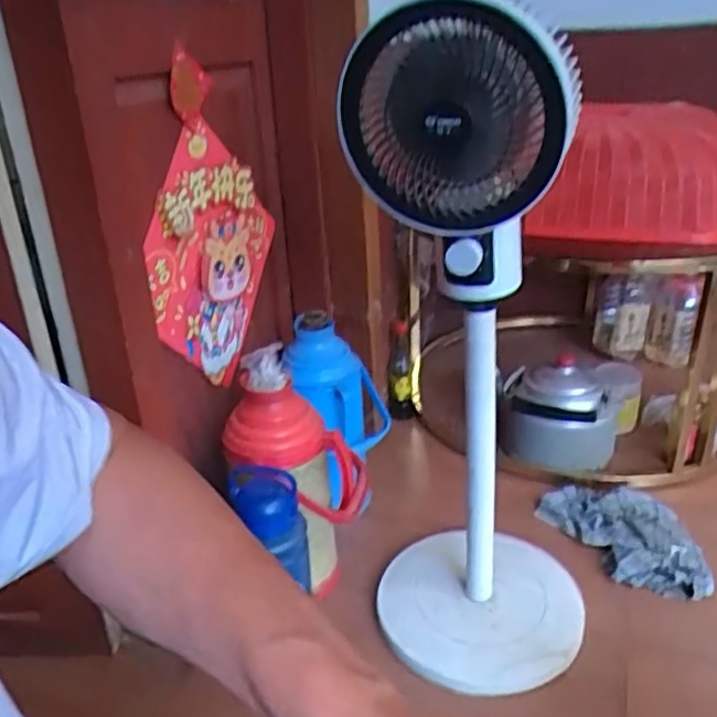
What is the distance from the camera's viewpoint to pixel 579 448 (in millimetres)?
1349

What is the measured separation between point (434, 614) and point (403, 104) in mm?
723

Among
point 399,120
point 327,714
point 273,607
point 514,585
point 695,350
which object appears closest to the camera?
point 327,714

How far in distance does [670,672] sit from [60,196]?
981mm

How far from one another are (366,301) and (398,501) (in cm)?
41.3

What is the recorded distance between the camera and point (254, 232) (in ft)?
3.724

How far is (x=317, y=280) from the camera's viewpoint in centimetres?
124.9

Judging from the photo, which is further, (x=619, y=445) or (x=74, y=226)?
(x=619, y=445)

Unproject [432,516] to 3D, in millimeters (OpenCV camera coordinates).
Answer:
(145, 308, 1358)

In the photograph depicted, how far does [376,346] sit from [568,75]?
818 millimetres

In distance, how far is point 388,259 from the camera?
1.441m

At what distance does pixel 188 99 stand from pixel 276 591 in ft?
2.451

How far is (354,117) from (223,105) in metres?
0.374

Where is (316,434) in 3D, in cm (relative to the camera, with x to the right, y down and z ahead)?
(-6.0, 10.7, 98.8)

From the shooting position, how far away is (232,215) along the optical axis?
3.445 ft

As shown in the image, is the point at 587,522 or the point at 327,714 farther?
the point at 587,522

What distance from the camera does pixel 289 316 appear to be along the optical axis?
4.258ft

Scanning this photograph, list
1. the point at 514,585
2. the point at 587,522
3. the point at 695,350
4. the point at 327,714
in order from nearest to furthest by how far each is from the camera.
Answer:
the point at 327,714 < the point at 514,585 < the point at 587,522 < the point at 695,350

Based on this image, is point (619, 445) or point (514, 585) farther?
point (619, 445)

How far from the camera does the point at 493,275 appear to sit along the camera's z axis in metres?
0.752

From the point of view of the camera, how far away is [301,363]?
1.130 metres

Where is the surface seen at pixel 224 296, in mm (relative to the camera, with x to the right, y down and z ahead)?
(-208, -97, 1078)

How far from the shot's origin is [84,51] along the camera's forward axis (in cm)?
64.3
